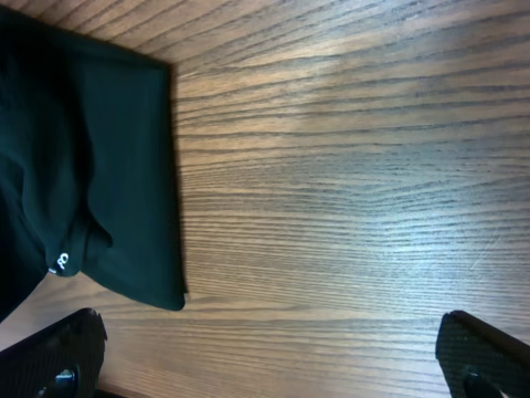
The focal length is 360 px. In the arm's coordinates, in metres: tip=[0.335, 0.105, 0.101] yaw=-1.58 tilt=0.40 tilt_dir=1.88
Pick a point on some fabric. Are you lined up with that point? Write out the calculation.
Fabric: pixel (49, 192)
Spot straight below the gripper: (352, 161)
Error right in the image ≈ -0.184 m
Error up in the image ≈ -0.039 m
Image right, in the arm's axes = (cos(yaw), sin(yaw)) = (cos(-1.58), sin(-1.58)) = (-0.009, -1.000)
Image up, in the arm's axes = (-sin(yaw), cos(yaw)) = (1.000, -0.009)
Move = error right × image right + error up × image up = -0.184 × (-0.009, -1.000) + (-0.039) × (1.000, -0.009) = (-0.037, 0.184) m
Goal = tip + move = (0.335, 0.105) + (-0.037, 0.184) = (0.298, 0.289) m
Distance to move = √((-0.037)² + 0.184²) = 0.188 m
Lined up (within 0.02 m)? 0.188 ≥ 0.02, so no
